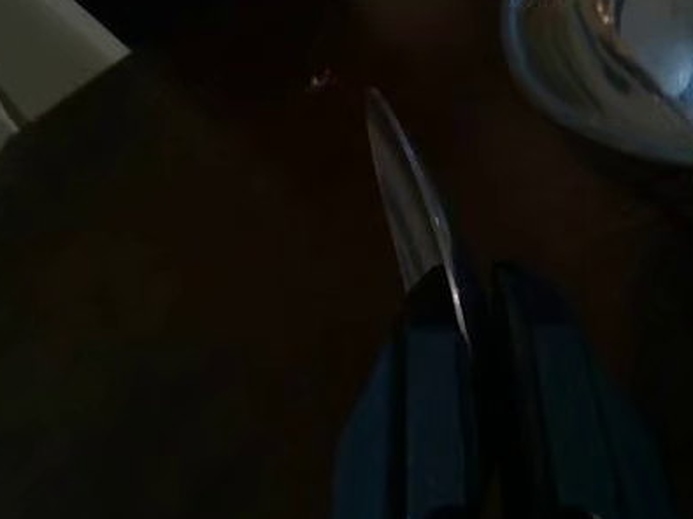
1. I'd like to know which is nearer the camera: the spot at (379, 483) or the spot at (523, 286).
the spot at (379, 483)
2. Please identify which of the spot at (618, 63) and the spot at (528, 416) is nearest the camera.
the spot at (528, 416)
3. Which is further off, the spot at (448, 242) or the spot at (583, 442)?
the spot at (448, 242)
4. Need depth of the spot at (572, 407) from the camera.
7.6 cm
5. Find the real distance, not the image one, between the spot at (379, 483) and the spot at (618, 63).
14.1 cm
